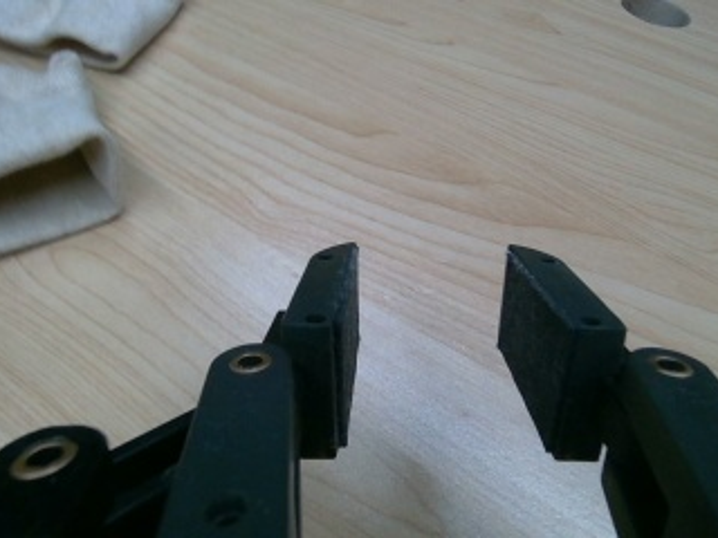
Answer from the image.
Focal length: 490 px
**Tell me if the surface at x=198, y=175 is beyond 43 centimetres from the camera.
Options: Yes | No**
No

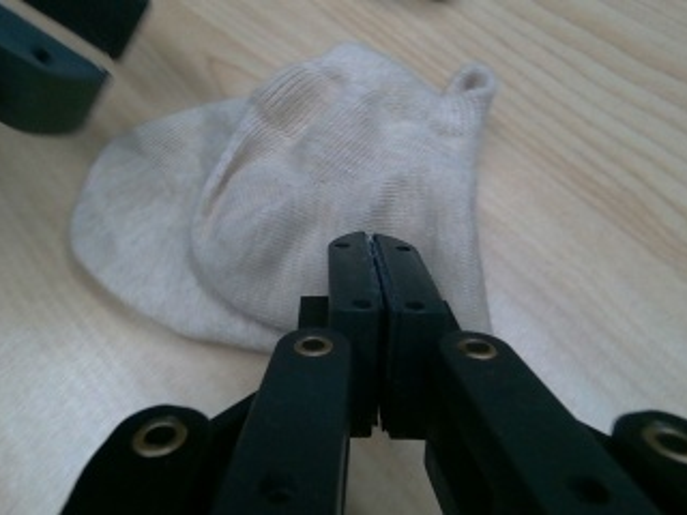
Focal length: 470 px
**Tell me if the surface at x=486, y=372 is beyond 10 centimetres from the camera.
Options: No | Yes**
No

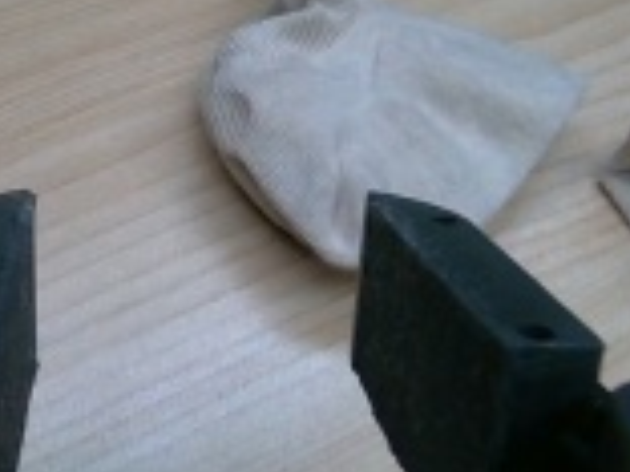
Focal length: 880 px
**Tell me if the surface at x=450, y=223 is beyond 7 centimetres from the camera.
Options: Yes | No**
Yes

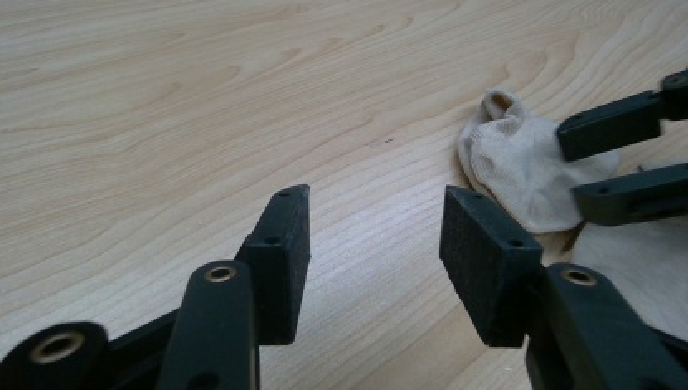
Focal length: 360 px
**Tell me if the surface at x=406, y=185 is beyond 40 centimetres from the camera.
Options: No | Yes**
No

